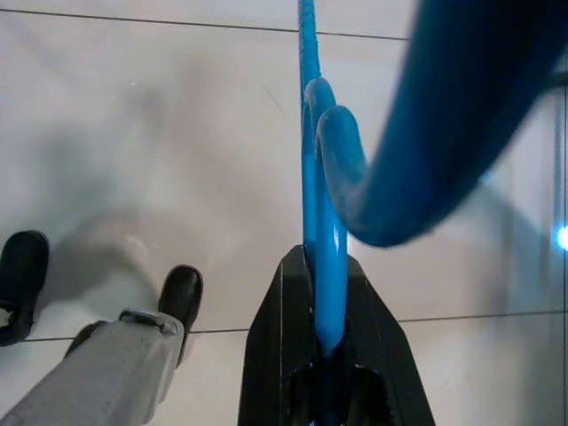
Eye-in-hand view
Question: What's the camera's distance to the point at (333, 130) (mm)? Digits only.
Answer: 68

Question: What's the camera's distance to the point at (523, 232) (mm)? Digits only.
Answer: 848

Question: What's the camera's distance to the point at (96, 90) (mm)? Digits only.
Answer: 667

Question: What's the camera's distance to the point at (459, 141) (mm)? Digits only.
Answer: 46

Question: What's the camera's distance to the point at (496, 372) (mm)? Digits only.
Answer: 851

Question: What's the camera's distance to the point at (53, 331) (mm)? Digits only.
Answer: 631

Question: Report the point-to-point distance between the point at (523, 232) and the point at (53, 331). Measure in mm. Digits only.
Answer: 1019

Question: How far is the point at (508, 279) from me, looking through this camera (mm)? Digits only.
Answer: 849

